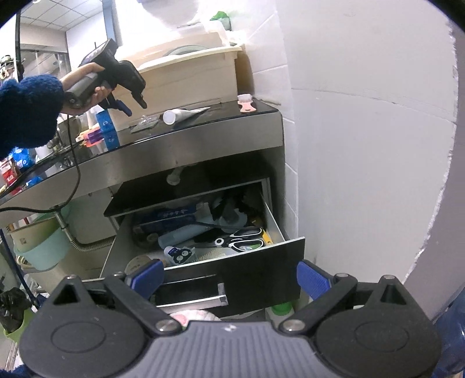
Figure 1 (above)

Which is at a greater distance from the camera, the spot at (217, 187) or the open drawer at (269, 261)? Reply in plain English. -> The spot at (217, 187) is deeper.
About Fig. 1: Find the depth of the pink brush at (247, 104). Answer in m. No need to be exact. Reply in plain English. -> It's 0.41 m away.
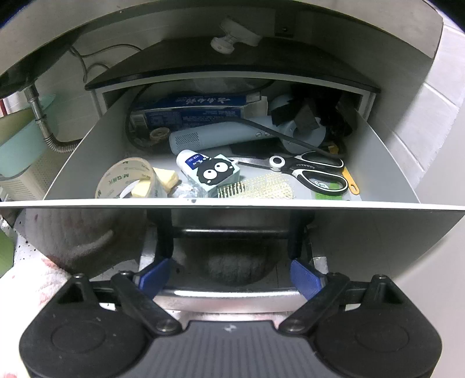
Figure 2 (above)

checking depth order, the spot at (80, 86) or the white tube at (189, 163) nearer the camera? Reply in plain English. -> The white tube at (189, 163) is closest.
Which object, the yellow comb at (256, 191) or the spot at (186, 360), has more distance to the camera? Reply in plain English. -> The yellow comb at (256, 191) is the more distant one.
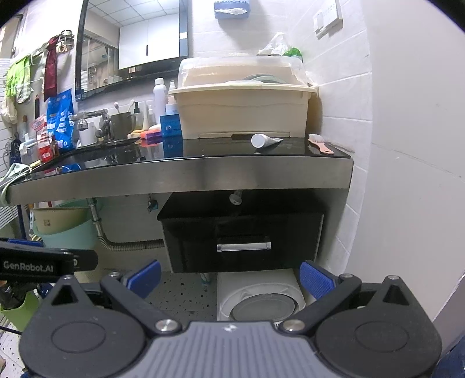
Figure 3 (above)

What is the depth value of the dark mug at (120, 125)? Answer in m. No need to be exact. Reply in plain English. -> The camera is 0.81 m from the dark mug at (120, 125).
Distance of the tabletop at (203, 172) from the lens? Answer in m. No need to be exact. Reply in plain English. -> 0.44 m from the camera.
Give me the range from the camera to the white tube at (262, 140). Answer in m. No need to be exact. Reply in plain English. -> Approximately 0.44 m.
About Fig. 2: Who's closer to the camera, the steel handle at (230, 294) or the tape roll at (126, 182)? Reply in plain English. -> The steel handle is the nearer one.
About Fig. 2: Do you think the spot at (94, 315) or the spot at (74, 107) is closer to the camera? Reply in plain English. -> The spot at (94, 315) is nearer.
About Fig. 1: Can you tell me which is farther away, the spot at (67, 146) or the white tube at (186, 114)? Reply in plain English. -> The spot at (67, 146), I'd say.
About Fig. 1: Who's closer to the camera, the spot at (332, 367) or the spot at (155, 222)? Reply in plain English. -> The closer one is the spot at (332, 367).
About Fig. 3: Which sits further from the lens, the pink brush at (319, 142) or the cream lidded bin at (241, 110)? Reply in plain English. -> Farther: the cream lidded bin
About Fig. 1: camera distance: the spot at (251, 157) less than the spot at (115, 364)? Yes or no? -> No.
